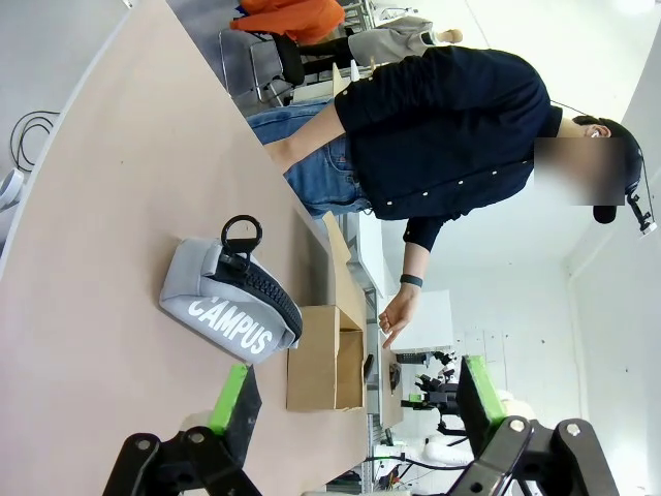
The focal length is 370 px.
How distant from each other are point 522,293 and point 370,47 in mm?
2642

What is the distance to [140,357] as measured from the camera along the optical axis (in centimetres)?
30.8

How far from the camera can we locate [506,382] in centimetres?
307.0

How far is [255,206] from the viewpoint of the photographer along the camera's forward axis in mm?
579

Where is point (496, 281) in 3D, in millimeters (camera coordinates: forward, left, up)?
(3437, -1617, -272)

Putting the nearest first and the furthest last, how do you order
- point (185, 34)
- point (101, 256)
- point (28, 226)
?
point (28, 226), point (101, 256), point (185, 34)

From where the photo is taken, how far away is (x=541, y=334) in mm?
3108

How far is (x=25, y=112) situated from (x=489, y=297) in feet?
12.104

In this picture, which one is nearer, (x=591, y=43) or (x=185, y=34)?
(x=185, y=34)

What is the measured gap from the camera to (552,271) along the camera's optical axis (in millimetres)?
3269

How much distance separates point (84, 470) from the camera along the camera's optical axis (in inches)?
8.37

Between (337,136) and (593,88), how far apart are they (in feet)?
7.393

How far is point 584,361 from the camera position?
9.271 ft

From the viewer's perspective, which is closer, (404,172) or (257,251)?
(257,251)

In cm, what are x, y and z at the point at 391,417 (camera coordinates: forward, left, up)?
(228.4, -39.6, -107.9)

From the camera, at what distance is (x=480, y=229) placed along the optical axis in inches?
117.60

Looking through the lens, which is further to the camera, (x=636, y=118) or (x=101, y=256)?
(x=636, y=118)

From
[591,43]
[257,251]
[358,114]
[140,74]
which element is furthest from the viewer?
[591,43]

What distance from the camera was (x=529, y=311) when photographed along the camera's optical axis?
10.586 ft

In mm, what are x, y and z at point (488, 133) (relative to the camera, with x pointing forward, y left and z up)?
(707, -325, 250)

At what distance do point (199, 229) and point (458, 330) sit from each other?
11.068ft

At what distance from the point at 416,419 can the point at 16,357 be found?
360.6cm

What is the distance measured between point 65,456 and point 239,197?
408mm
